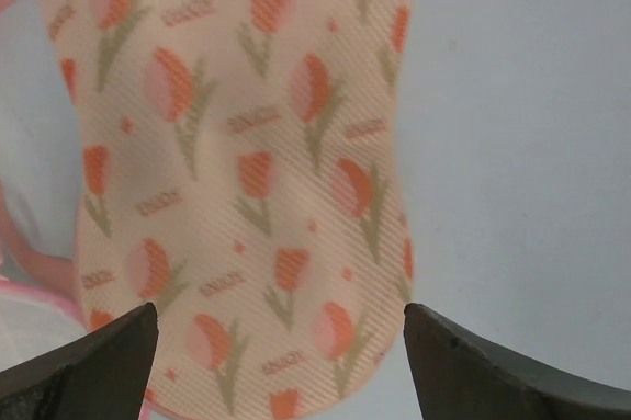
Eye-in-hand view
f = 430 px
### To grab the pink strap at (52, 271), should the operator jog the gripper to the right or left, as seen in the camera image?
Left

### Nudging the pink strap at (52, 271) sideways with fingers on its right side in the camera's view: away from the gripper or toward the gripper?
Away from the gripper

